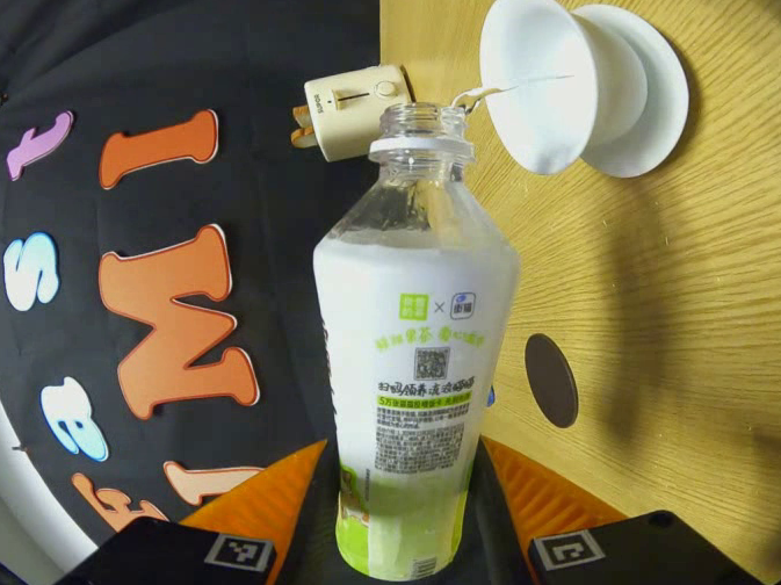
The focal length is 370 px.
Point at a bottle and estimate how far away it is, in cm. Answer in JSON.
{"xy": [416, 255], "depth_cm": 7.9}
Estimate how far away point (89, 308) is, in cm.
60.6
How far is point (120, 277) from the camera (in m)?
0.607
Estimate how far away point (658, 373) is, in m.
0.178
